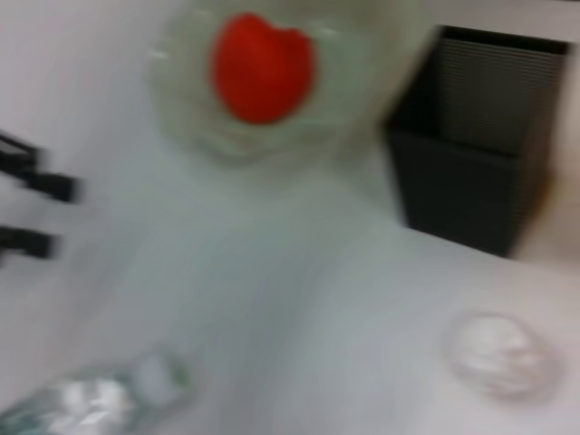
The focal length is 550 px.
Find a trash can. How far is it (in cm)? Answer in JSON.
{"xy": [468, 131], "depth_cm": 35.5}
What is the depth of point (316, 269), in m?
0.367
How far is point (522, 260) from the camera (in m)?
0.330
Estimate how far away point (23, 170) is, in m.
0.383
